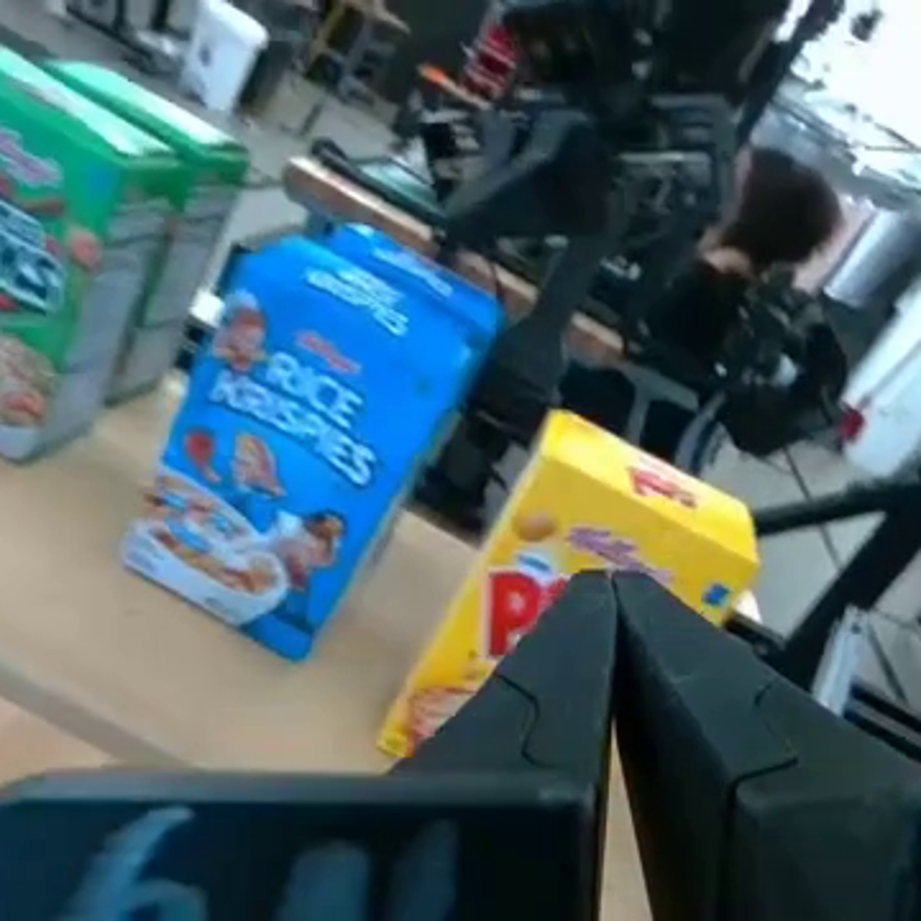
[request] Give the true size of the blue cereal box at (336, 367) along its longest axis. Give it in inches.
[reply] About 5 inches.
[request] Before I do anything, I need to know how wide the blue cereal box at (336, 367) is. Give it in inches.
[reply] About 3 inches.
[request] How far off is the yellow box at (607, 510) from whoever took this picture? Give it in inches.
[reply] About 9 inches.
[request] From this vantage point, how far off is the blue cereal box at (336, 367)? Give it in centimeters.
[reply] About 25 centimeters.
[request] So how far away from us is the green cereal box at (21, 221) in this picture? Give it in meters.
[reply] About 0.27 meters.
